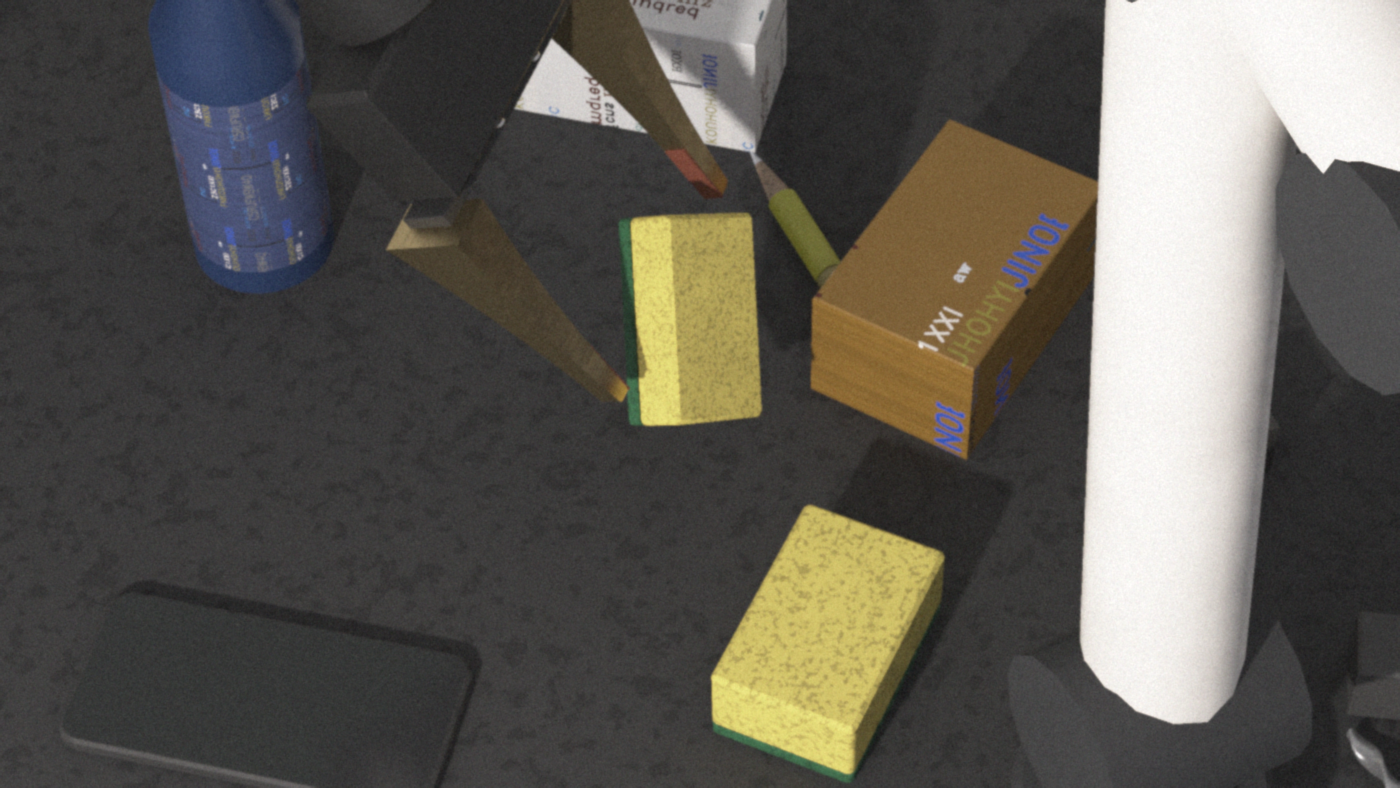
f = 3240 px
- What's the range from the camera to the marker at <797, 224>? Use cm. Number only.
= 149
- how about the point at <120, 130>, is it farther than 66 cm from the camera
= yes
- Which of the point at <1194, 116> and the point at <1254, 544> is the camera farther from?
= point at <1254, 544>
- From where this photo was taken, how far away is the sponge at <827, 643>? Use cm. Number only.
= 131
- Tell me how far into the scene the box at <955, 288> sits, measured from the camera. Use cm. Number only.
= 140
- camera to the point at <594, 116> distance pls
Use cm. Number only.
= 154
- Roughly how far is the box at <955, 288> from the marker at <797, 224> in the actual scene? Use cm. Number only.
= 12
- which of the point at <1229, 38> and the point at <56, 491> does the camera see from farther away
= point at <56, 491>
